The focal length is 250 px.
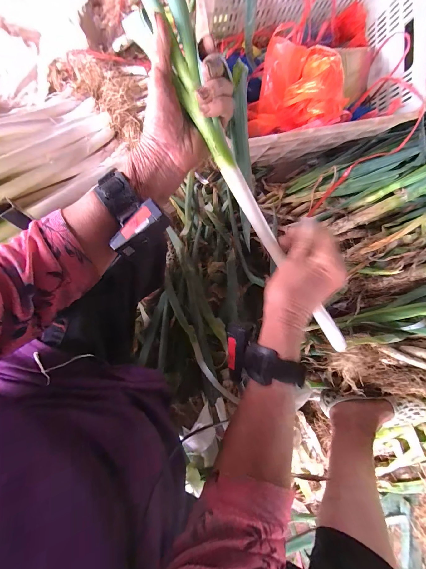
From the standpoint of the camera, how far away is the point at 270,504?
0.217 m

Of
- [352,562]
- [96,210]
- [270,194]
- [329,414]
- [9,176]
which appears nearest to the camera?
[96,210]

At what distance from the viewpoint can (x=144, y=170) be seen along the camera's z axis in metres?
0.277

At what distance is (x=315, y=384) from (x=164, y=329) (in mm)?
423

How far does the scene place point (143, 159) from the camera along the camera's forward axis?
275 millimetres

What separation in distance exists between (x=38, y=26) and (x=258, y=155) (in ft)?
3.430

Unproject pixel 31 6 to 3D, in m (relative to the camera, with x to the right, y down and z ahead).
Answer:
(-0.690, -1.053, 0.943)

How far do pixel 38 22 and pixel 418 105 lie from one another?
4.391 ft

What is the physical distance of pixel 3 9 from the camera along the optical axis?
1.006m

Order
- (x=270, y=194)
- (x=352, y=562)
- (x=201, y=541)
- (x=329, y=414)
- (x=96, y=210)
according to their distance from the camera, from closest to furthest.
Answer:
(x=201, y=541) → (x=96, y=210) → (x=352, y=562) → (x=329, y=414) → (x=270, y=194)

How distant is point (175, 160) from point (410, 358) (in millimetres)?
602

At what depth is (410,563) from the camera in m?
0.654

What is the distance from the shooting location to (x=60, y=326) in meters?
0.320

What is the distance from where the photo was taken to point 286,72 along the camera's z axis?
1.969 feet

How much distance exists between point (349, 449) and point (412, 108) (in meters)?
0.777

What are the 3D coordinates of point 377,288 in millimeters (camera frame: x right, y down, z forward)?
(404, 9, 613)

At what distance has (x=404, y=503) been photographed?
0.661 m

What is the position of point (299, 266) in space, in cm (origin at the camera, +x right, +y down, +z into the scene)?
(9.0, -1.9, 25.9)

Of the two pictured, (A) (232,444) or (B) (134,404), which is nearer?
(A) (232,444)

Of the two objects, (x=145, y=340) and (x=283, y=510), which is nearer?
(x=283, y=510)

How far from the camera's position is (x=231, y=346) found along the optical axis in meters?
0.306

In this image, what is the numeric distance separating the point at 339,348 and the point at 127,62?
100.2cm

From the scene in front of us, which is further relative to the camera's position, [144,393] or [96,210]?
[144,393]
